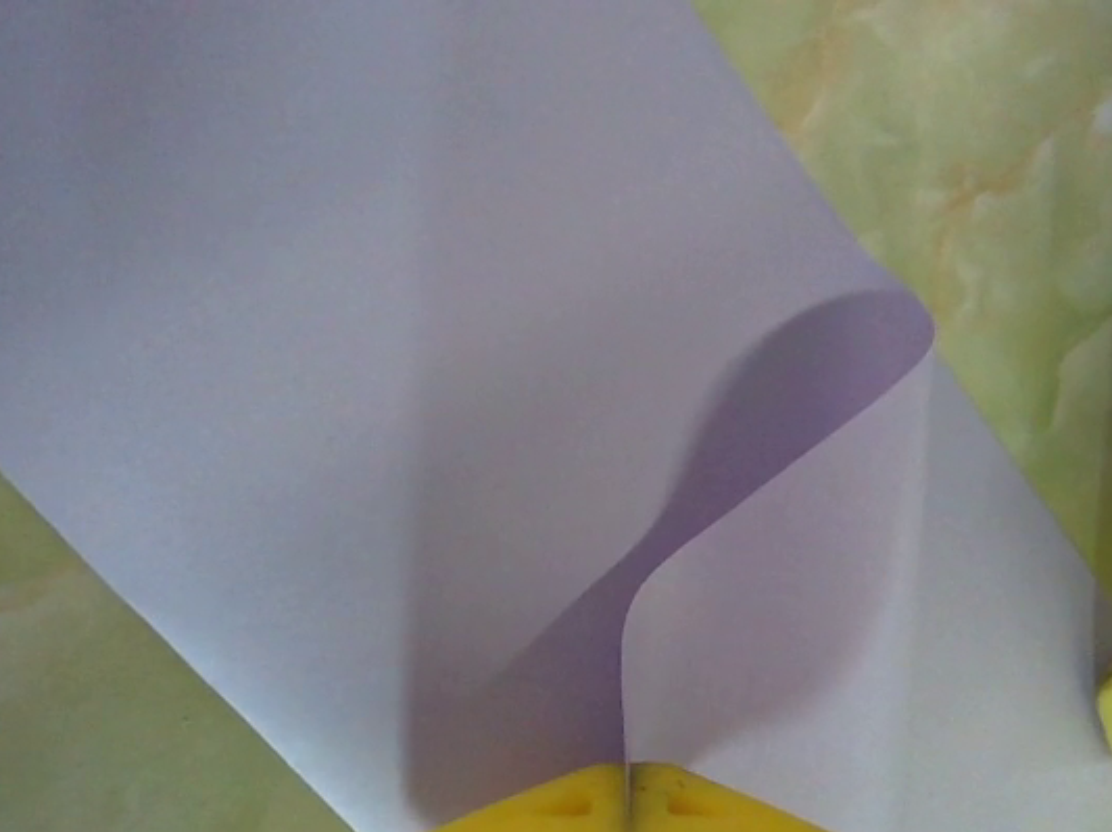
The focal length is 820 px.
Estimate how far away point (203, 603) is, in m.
0.09
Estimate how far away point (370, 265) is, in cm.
9.4
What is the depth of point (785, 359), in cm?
11.1
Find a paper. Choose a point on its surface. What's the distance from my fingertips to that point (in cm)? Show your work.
Where the fingertips would meet: pixel (629, 756), depth ≈ 9.5 cm
Paper: pixel (372, 317), depth ≈ 9.4 cm
Forward = object depth − fingertip depth = 9.4 − 9.5 = -0.1 cm
Right of the fingertips ≈ -3.0 cm
Down from the fingertips ≈ -5.1 cm
Total distance = √(forward² + right² + down²) = √((-0.1)² + (-3.0)² + (-5.1)²) = 5.9 cm
